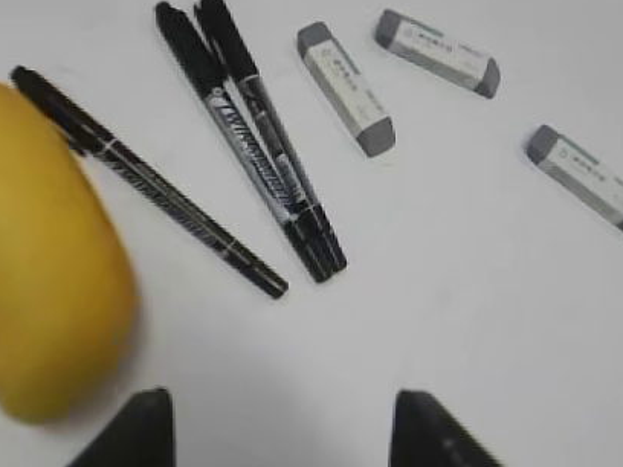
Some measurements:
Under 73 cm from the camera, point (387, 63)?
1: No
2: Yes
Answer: 2
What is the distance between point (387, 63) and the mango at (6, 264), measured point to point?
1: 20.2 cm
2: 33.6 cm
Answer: 1
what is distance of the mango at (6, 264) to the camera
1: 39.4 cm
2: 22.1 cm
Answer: 2
